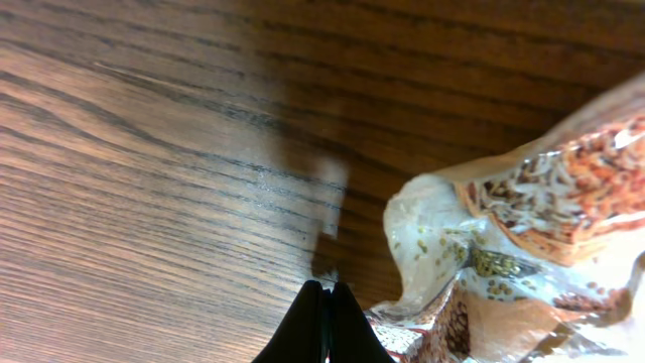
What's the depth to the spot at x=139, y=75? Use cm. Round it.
Close to 7 cm.
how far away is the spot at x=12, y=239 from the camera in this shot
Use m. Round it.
Close to 0.10 m.
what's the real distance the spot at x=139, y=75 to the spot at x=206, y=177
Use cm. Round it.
3 cm
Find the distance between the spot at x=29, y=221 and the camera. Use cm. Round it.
Around 10 cm.
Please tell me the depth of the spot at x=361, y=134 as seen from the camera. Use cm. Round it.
Somewhere near 7 cm.
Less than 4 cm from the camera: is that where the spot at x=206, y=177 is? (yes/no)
No
